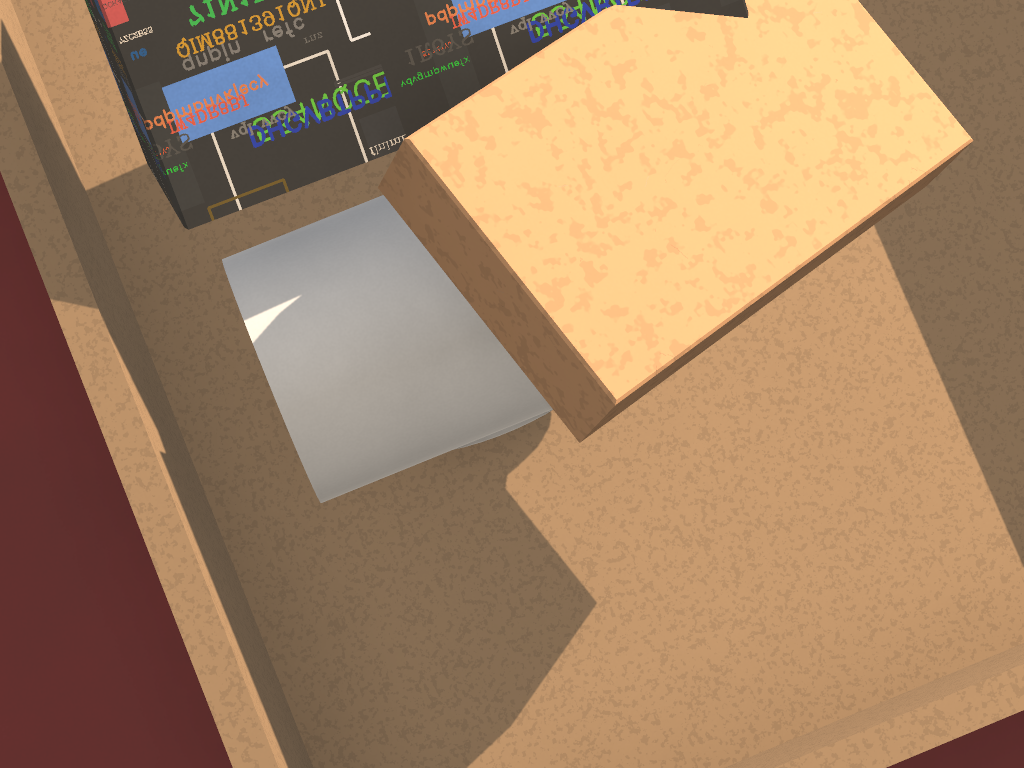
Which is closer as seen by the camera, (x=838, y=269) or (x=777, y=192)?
(x=777, y=192)

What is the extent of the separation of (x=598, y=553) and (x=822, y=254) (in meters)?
0.147

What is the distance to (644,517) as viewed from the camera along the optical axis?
753 mm

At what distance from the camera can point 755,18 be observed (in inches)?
25.70

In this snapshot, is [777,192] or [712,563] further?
[712,563]

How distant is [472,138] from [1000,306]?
21.5 cm

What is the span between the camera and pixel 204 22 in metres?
0.619

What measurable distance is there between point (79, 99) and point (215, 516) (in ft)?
0.440

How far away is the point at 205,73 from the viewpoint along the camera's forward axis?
2.043ft

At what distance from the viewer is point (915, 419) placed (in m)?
0.758

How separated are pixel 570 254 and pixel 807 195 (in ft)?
0.219

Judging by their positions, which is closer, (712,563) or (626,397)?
(626,397)

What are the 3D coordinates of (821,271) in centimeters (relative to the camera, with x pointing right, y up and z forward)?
(9.3, 3.4, 76.4)

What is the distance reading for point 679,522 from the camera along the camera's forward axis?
0.753m

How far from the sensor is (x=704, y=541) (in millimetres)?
752

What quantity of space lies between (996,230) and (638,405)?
12.1 cm

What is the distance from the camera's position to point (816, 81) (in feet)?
2.137

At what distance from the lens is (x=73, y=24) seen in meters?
0.773

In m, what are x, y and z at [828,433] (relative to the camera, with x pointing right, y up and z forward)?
(0.094, -0.015, 0.757)

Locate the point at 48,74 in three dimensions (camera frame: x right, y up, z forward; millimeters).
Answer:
(-141, 94, 771)

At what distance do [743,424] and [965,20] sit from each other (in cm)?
14.3
